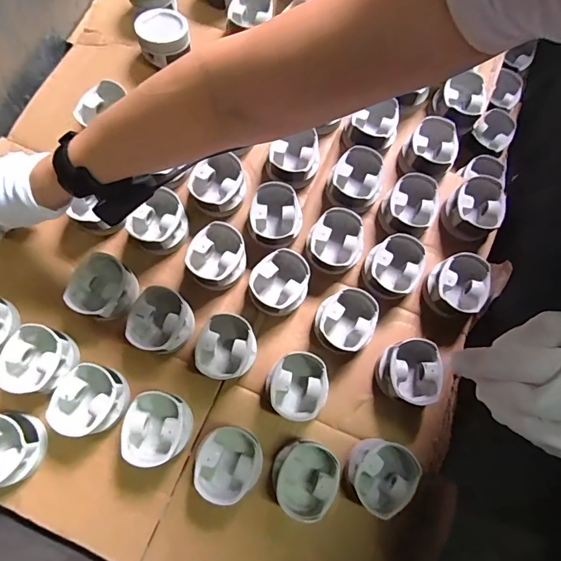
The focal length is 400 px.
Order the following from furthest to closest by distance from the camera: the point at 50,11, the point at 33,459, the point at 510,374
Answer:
the point at 50,11 → the point at 33,459 → the point at 510,374

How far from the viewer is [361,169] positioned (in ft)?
1.771

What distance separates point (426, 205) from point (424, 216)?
0.018 meters

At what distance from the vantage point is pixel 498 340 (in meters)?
0.300

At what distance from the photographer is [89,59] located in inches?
23.66

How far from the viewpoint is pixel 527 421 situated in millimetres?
276

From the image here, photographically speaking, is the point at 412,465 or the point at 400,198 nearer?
the point at 412,465

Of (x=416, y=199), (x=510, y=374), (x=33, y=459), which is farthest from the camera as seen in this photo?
(x=416, y=199)

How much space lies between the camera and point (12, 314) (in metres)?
0.485

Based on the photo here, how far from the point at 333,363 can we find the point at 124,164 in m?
0.334

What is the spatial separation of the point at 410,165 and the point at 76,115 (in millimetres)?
460

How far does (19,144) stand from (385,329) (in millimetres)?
582

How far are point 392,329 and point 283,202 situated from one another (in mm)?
223

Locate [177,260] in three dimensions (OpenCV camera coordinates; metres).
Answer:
(-0.139, -0.026, 0.536)

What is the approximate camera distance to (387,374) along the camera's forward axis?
48.4cm

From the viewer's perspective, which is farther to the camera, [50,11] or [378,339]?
[50,11]

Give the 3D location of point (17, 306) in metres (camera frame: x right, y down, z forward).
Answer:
(-0.331, 0.032, 0.498)

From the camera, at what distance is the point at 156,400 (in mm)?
465

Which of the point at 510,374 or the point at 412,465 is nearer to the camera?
the point at 510,374

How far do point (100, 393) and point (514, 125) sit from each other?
2.294 feet

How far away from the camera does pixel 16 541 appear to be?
0.413 m

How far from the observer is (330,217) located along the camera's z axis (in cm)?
52.0

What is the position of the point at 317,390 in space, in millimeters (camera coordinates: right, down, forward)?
(43, 128, 462)
